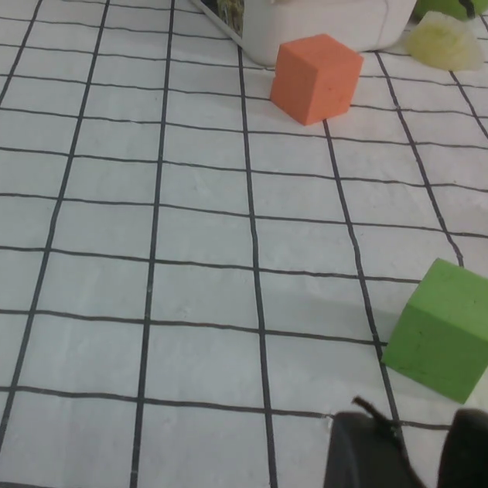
Need the farther of the green cube at (458, 314) and the orange cube at (317, 68) from the camera.
the orange cube

Width of the orange cube at (317, 68) please.
4.7cm

